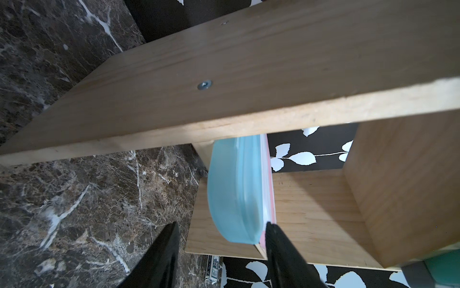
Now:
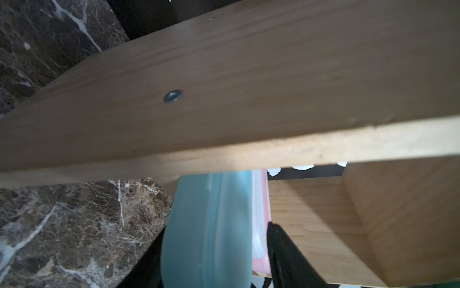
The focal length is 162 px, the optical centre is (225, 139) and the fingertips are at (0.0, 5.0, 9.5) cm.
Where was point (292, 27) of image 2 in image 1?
[295, 31]
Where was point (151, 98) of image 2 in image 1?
[186, 87]
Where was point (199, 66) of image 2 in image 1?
[222, 63]
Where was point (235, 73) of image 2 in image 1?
[252, 67]
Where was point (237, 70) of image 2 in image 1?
[253, 65]
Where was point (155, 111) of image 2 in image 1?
[191, 96]
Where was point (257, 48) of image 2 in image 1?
[268, 48]
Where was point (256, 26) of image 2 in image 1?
[266, 30]
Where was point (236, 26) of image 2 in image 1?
[248, 30]
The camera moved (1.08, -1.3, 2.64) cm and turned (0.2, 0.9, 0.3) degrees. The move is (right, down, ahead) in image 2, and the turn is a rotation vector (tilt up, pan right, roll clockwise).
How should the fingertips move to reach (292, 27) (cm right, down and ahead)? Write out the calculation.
Match in image 1: (295, 31)
Lens distortion: small
Without the rotation = (295, 31) rotated by (-0.2, -0.9, -0.3) degrees = (291, 32)
Shift in y = 32 - 27 = 5 px, too small to triangulate
Estimated depth ≈ 9.3 cm
Right of the camera ≈ 3.8 cm
Down from the camera ≈ -6.1 cm
From the fingertips = (right, down, depth) - fingertips = (3.8, -6.1, 9.3) - (0.0, 5.0, 9.5) = (3.8, -11.1, -0.2) cm
Between the fingers? no
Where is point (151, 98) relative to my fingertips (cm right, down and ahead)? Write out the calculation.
Match in image 1: (186, 87)
Lens distortion: small
Without the rotation = (186, 87) rotated by (-0.2, -0.9, -0.3) degrees = (183, 88)
Shift in x = 183 - 151 = 32 px
Pixels from centre = 183 - 225 = -42 px
Depth = (focal length * move right - pixels from centre * move ahead) / shift = (162 * 1.08 - (-42) * 2.64) / 32 = (174.96 - (-110.88)) / 32 = 285.84 / 32 = 8.9 cm
Right of the camera ≈ -4.1 cm
Down from the camera ≈ -2.1 cm
From the fingertips = (right, down, depth) - fingertips = (-4.1, -2.1, 8.9) - (0.0, 5.0, 9.5) = (-4.1, -7.1, -0.6) cm
Between the fingers? no
